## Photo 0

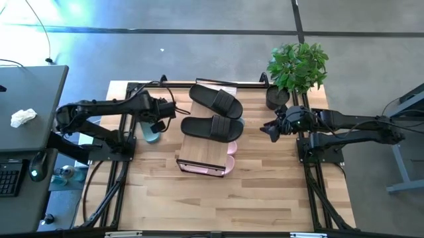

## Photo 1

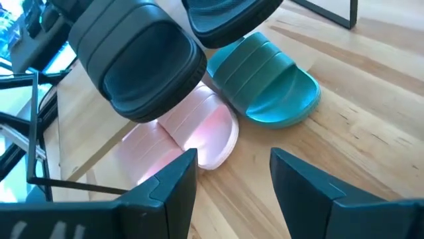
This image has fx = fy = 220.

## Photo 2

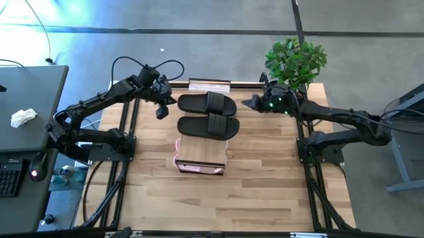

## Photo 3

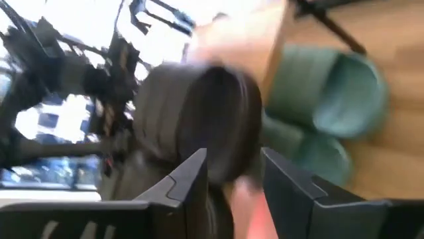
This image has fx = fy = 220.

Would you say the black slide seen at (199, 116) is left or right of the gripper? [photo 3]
Left!
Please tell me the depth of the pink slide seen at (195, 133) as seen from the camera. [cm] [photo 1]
It's about 30.8 cm away.
